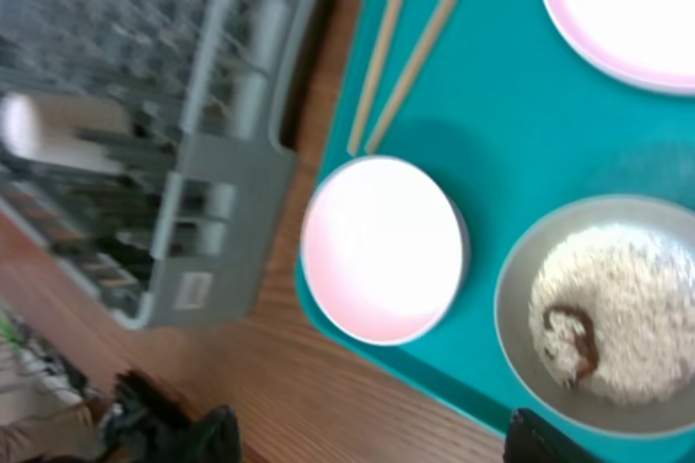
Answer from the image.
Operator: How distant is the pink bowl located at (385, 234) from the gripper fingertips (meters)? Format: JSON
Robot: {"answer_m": 0.256}
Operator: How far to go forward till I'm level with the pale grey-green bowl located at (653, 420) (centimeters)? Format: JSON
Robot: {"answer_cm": 11.2}
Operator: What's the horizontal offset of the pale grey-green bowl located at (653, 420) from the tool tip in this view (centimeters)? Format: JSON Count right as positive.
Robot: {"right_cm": 14.4}
